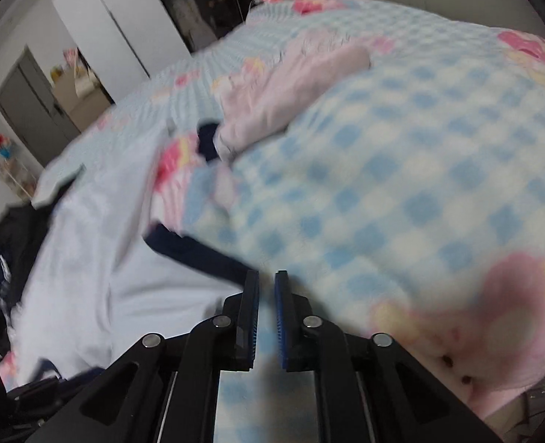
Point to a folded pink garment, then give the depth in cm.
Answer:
[284,96], 19.5 cm

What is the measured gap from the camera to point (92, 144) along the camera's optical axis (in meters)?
0.774

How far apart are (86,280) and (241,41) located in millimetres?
697

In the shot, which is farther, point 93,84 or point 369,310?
point 93,84

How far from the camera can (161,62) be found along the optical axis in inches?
53.19

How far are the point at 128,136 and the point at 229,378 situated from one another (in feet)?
2.215

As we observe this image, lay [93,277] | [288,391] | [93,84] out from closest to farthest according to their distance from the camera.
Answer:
[288,391] < [93,277] < [93,84]

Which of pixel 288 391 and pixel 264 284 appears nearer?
pixel 288 391

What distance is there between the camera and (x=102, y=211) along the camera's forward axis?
1.044 ft

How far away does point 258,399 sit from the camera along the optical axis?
9.0 cm

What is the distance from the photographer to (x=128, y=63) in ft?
4.026

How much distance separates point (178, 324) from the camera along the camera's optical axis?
0.450ft

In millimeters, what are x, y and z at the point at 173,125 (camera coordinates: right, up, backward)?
(-206, 200, -416)

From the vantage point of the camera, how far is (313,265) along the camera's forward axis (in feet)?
0.375

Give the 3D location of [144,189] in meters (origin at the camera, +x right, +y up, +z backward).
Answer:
(-0.185, 0.046, -0.290)

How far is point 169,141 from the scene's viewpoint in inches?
14.39

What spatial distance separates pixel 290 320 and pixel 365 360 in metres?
0.033

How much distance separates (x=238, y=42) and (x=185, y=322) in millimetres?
724

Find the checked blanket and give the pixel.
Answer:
(413, 163)
